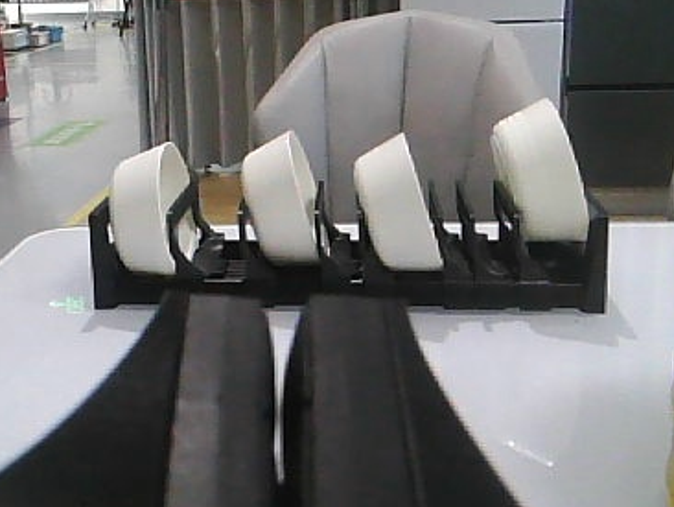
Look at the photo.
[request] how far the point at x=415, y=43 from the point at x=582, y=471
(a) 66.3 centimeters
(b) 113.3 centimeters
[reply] b
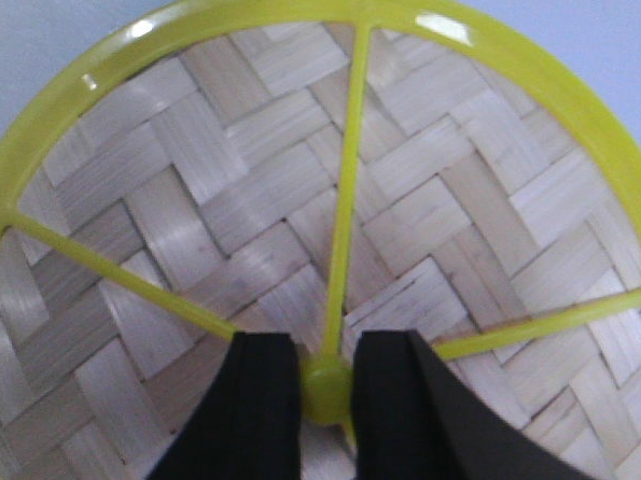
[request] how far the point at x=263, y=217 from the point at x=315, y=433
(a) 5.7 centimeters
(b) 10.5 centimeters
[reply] a
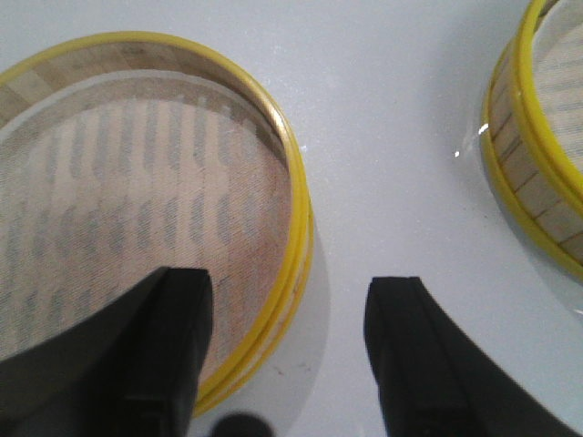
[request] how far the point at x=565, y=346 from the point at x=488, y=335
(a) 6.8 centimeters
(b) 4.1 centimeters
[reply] b
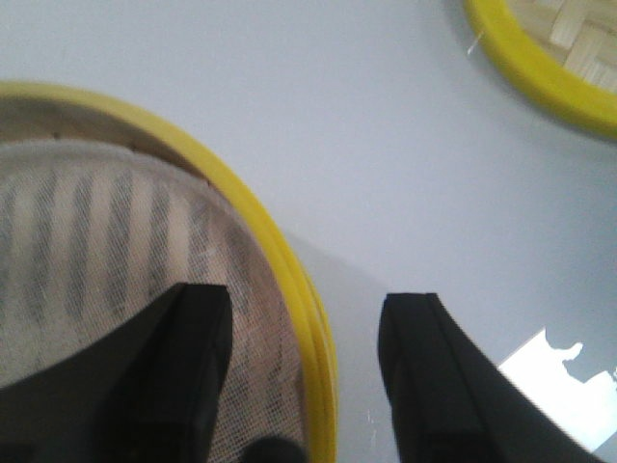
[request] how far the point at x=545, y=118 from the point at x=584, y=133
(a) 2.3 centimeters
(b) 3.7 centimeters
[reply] a
